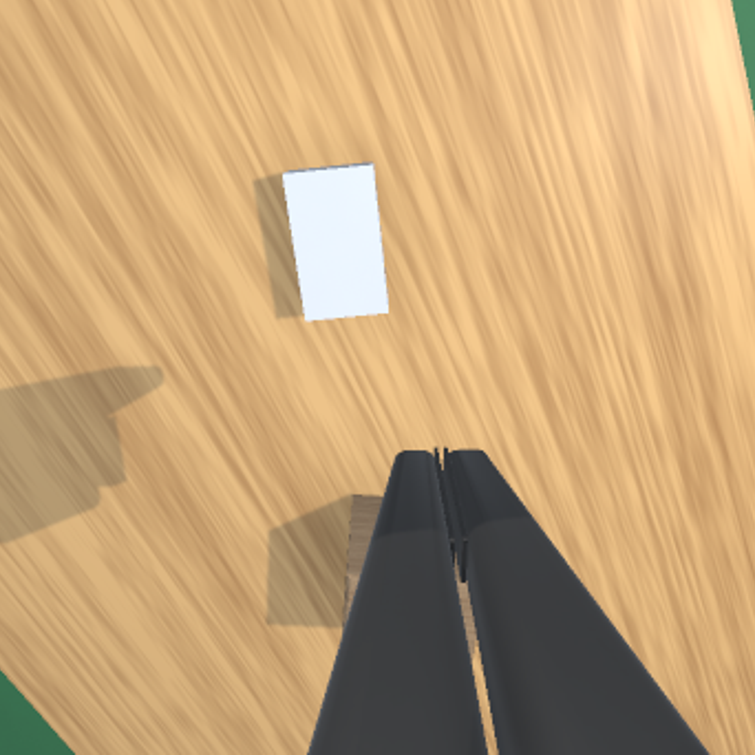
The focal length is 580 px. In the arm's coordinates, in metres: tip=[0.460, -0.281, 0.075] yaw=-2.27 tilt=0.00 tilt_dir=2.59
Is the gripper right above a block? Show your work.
Block: pixel (336, 241)
Spot straight below the gripper: (406, 282)
Offset right in the image ≈ -0.024 m
Offset up in the image ≈ 0.019 m
Image right, in the arm's axes = (cos(yaw), sin(yaw)) = (cos(-2.27), sin(-2.27)) = (-0.644, -0.765)
Image up, in the arm's axes = (-sin(yaw), cos(yaw)) = (0.765, -0.644)
Move = offset right * image right + offset up * image up = -0.024 * (-0.644, -0.765) + 0.019 * (0.765, -0.644) = (0.030, 0.006) m
Target = tip + move = (0.460, -0.281) + (0.030, 0.006) = (0.490, -0.275) m
Length of the move = sqrt(0.030^2 + 0.006^2) = 0.031 m
Lined up (within 0.02 m)? 0.031 >= 0.02, so no
